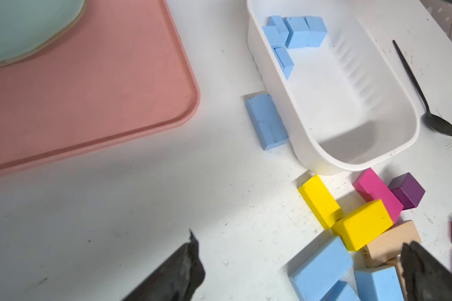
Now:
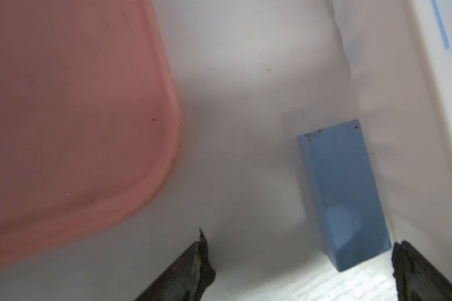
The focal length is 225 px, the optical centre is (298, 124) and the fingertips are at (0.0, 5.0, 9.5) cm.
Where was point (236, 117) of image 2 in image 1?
[219, 97]
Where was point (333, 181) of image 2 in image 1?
[260, 113]
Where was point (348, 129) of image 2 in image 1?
[264, 96]
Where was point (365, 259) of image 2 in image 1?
[277, 141]
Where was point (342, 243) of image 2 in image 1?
[266, 135]
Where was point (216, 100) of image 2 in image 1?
[210, 91]
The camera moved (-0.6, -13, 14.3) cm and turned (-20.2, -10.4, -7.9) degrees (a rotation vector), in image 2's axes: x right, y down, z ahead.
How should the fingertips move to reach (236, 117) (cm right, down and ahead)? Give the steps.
In image 1: (219, 97)
Lens distortion: small
Without the rotation = (219, 97) rotated by (20.2, 10.4, 7.9) degrees = (267, 4)
Shift in y = 4 − 117 = -113 px
Pixels from centre = 4 − 124 = -120 px
Depth = (focal length × move down − pixels from centre × move ahead) / shift = (225 × (-13) − (-120) × 14.3) / (-113) = (-2925 − (-1716)) / (-113) = -1209 / (-113) = 10.7 cm
Right of the camera = (x − centre x) × depth / focal length = (236 − 298) × 10.7 / 225 = -2.9 cm
Down from the camera = (y − centre y) × depth / focal length = (117 − 124) × 10.7 / 225 = -0.3 cm
Offset = (right, down, depth) − fingertips = (-2.9, -0.3, 10.7) − (0.0, 5.0, 9.5) = (-2.9, -5.3, 1.2) cm
Between the fingers? no
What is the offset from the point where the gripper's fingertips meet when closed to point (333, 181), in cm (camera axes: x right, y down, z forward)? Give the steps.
In image 1: (260, 113)
Lens distortion: small
Without the rotation = (260, 113) rotated by (20.2, 10.4, 7.9) degrees = (308, 27)
Shift in y = 27 − 181 = -154 px
Pixels from centre = 27 − 124 = -97 px
Depth = (focal length × move down − pixels from centre × move ahead) / shift = (225 × (-13) − (-97) × 14.3) / (-154) = (-2925 − (-1387.1)) / (-154) = -1537.9 / (-154) = 10.0 cm
Right of the camera = (x − centre x) × depth / focal length = (333 − 298) × 10.0 / 225 = 1.6 cm
Down from the camera = (y − centre y) × depth / focal length = (181 − 124) × 10.0 / 225 = 2.5 cm
Offset = (right, down, depth) − fingertips = (1.6, 2.5, 10.0) − (0.0, 5.0, 9.5) = (1.6, -2.5, 0.5) cm
Between the fingers? no
